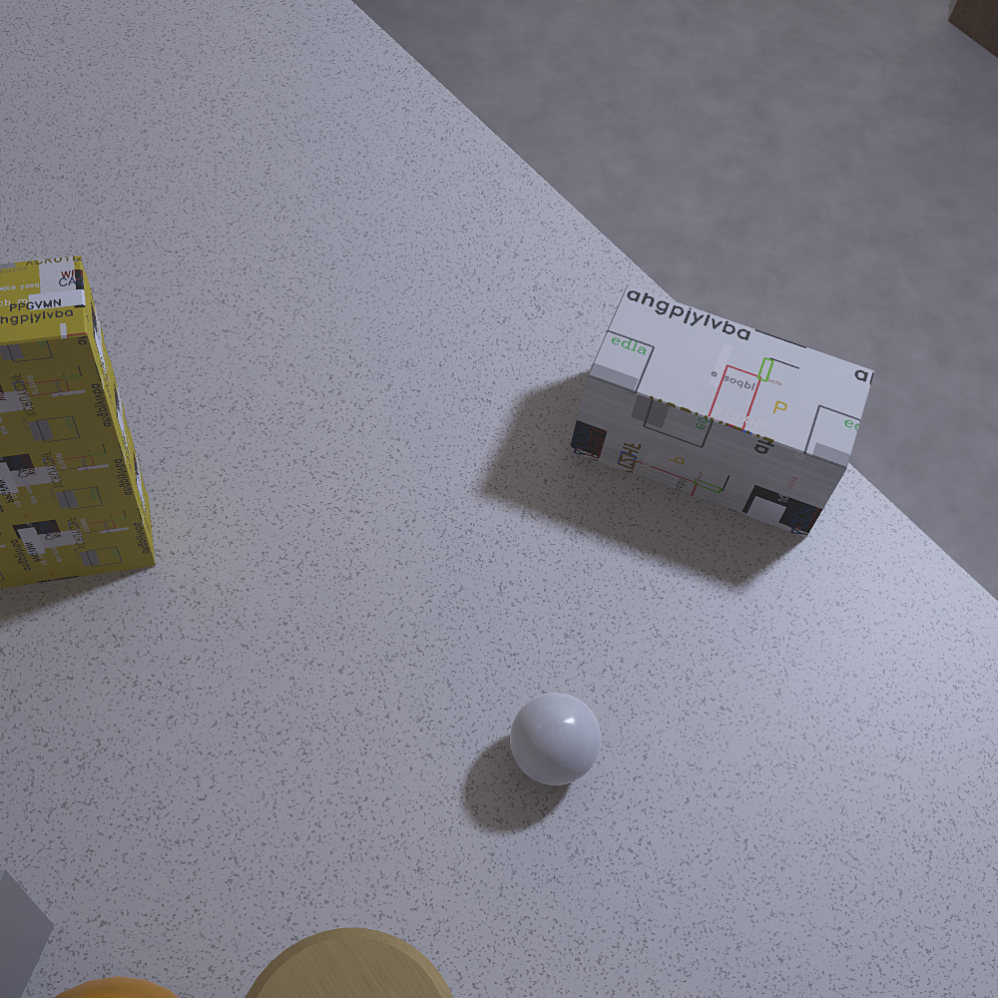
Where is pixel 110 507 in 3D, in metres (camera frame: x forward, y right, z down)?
(0.570, -0.169, 0.004)

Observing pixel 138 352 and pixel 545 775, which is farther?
pixel 138 352

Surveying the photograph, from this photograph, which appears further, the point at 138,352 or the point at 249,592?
the point at 138,352

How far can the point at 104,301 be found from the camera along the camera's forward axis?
699 millimetres

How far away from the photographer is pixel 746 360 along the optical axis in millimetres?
631

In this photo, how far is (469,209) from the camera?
2.479 feet

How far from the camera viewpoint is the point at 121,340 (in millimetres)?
687

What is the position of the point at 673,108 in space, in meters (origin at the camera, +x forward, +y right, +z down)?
(2.141, 0.284, -0.637)

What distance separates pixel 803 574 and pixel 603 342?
0.500 feet

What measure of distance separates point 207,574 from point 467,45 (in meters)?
1.743

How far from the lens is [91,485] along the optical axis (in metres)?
0.553

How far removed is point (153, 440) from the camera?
2.158 feet

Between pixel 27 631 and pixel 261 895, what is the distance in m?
0.165

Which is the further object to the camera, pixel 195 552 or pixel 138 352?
pixel 138 352

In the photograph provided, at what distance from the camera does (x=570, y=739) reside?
0.555 metres

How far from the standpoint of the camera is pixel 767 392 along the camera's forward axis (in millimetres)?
623

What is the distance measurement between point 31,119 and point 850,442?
0.499 meters

